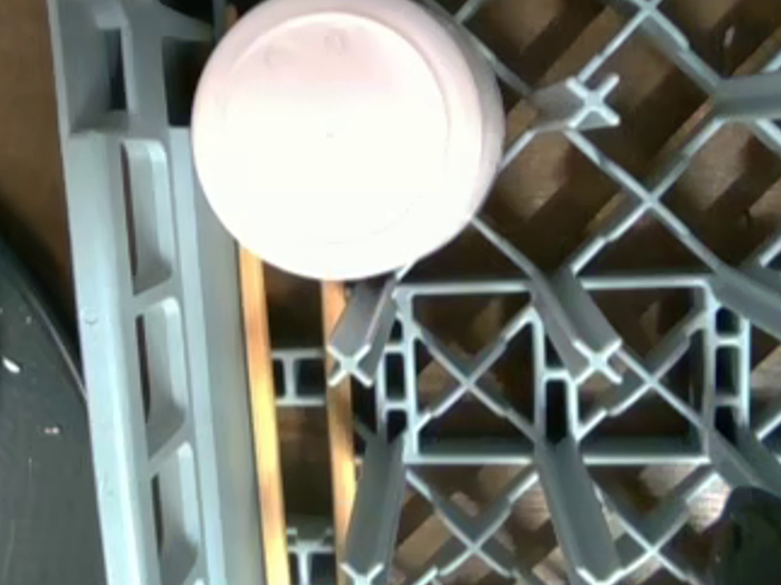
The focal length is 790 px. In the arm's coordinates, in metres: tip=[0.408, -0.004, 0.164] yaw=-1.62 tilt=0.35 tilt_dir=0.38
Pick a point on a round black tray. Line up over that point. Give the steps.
Round black tray: at (6, 431)
Where the gripper would land: (377, 352)
Offset right in the image ≈ -0.145 m
Offset up in the image ≈ -0.059 m
Image right, in the arm's axes = (cos(yaw), sin(yaw)) = (cos(-1.62), sin(-1.62)) = (-0.049, -0.999)
Image up, in the arm's axes = (-sin(yaw), cos(yaw)) = (0.999, -0.049)
Move = offset right × image right + offset up × image up = -0.145 × (-0.049, -0.999) + (-0.059) × (0.999, -0.049) = (-0.052, 0.148) m
New position = tip + move = (0.408, -0.004) + (-0.052, 0.148) = (0.356, 0.144) m
Length of the move = √((-0.052)² + 0.148²) = 0.157 m
Lined up already (within 0.02 m)? 0.157 ≥ 0.02, so no
